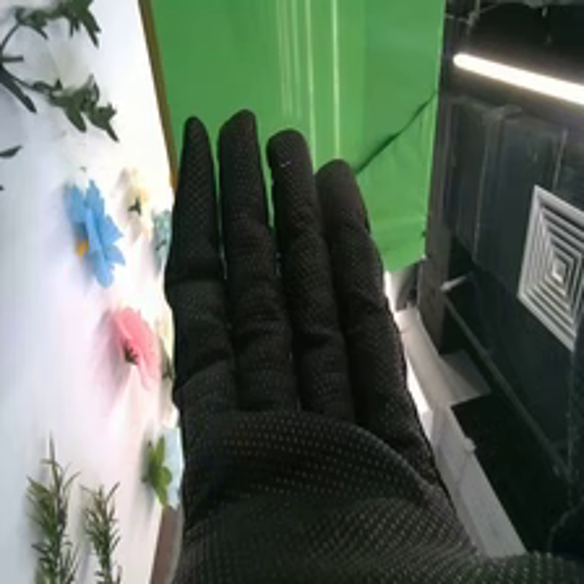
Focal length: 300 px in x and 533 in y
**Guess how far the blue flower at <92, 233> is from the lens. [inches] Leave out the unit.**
8.7

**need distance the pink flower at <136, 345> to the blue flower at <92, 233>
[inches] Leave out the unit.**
2.5

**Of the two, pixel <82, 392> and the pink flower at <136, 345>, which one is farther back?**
pink flower at <136, 345>

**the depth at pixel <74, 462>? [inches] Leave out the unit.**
7.8

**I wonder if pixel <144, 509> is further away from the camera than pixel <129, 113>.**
no

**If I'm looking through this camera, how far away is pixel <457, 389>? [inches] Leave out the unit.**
120.5

